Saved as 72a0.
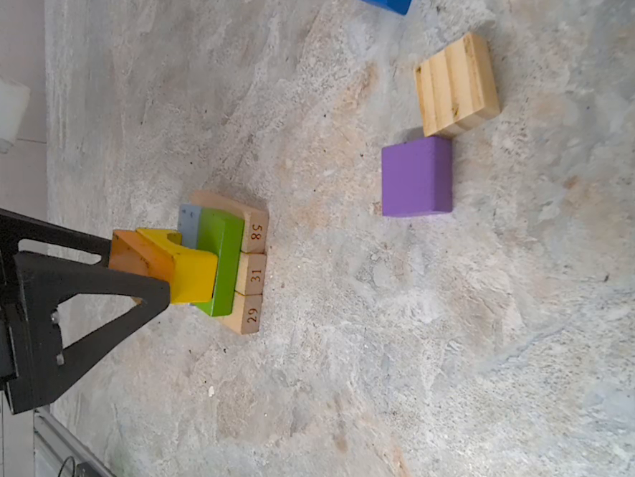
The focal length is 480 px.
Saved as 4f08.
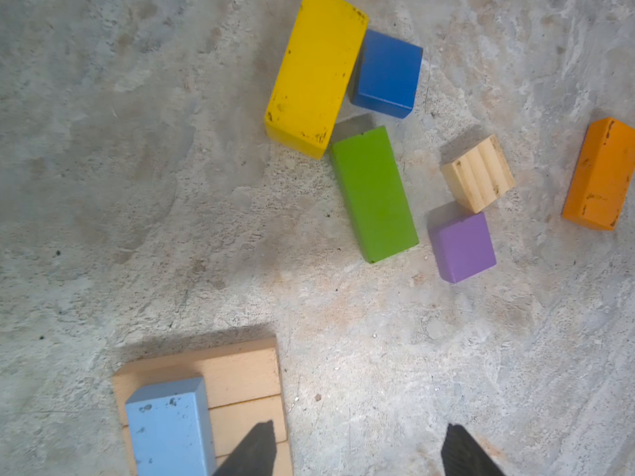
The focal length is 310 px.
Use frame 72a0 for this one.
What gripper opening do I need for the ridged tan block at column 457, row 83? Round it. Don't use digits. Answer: Three centimetres.
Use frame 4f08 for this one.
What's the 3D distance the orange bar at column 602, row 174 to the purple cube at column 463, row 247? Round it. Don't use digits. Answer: Ten centimetres.
